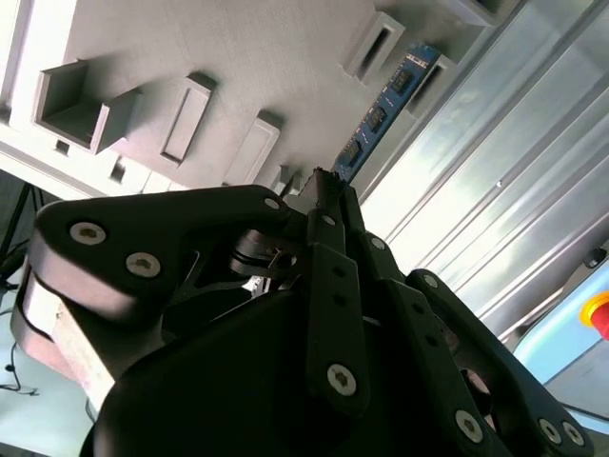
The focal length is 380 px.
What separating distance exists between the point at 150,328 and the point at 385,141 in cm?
20.8

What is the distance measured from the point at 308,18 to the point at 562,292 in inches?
11.16

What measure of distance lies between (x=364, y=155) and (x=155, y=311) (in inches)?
4.31

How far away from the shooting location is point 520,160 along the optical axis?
26.1 centimetres

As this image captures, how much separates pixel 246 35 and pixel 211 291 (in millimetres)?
171

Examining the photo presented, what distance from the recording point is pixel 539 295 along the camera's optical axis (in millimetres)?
320

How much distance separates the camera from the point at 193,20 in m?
0.214

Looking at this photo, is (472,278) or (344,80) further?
(472,278)

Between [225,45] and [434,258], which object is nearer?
[225,45]

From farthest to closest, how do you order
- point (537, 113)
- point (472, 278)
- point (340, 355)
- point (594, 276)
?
point (472, 278) → point (594, 276) → point (537, 113) → point (340, 355)

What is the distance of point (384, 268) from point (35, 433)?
2189 millimetres

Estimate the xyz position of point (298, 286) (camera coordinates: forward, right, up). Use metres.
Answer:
(0.097, -0.001, -0.016)

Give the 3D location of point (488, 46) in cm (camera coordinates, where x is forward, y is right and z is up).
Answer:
(22.5, 11.2, 10.8)

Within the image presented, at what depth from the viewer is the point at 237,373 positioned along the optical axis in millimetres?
67

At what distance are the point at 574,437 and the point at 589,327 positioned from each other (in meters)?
0.256

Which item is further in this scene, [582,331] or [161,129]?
[582,331]

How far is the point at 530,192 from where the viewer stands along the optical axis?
273mm

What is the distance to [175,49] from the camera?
22.2 centimetres

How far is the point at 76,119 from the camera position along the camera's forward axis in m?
0.225

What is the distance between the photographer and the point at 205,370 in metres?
0.064

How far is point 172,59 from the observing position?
0.225 metres

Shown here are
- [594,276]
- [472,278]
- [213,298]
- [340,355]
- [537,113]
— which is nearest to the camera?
[340,355]

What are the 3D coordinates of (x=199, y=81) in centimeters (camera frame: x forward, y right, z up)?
(22.4, -6.2, 8.6)
